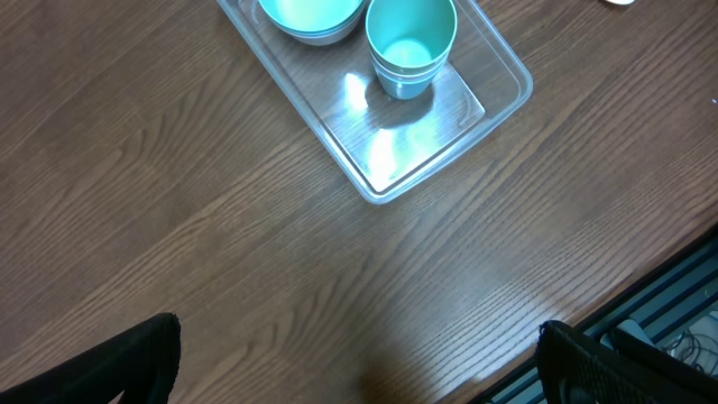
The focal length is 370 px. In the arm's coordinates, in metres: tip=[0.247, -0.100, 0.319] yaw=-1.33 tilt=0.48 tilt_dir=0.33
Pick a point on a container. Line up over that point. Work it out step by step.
Container: at (393, 139)
Where the gripper would land: (371, 238)
Error right in the image ≈ 0.024 m
Error up in the image ≈ 0.116 m
Image right, in the arm's axes = (cos(yaw), sin(yaw)) = (cos(-1.33), sin(-1.33)) = (0.238, -0.971)
Image up, in the arm's axes = (-sin(yaw), cos(yaw)) = (0.971, 0.238)
Move = error right × image right + error up × image up = 0.024 × (0.238, -0.971) + 0.116 × (0.971, 0.238) = (0.118, 0.004) m
Target = tip + move = (0.247, -0.100) + (0.118, 0.004) = (0.365, -0.096) m
Length of the move = √(0.118² + 0.004²) = 0.118 m
Lined up already (within 0.02 m)? 0.118 ≥ 0.02, so no
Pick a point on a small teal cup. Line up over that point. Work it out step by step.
Small teal cup: at (412, 26)
Where the gripper would land: (371, 238)
Error right in the image ≈ 0.038 m
Error up in the image ≈ 0.213 m
Image right, in the arm's axes = (cos(yaw), sin(yaw)) = (cos(-1.33), sin(-1.33)) = (0.238, -0.971)
Image up, in the arm's axes = (-sin(yaw), cos(yaw)) = (0.971, 0.238)
Move = error right × image right + error up × image up = 0.038 × (0.238, -0.971) + 0.213 × (0.971, 0.238) = (0.216, 0.014) m
Target = tip + move = (0.247, -0.100) + (0.216, 0.014) = (0.463, -0.086) m
Length of the move = √(0.216² + 0.014²) = 0.216 m
Lined up already (within 0.02 m)? 0.216 ≥ 0.02, so no
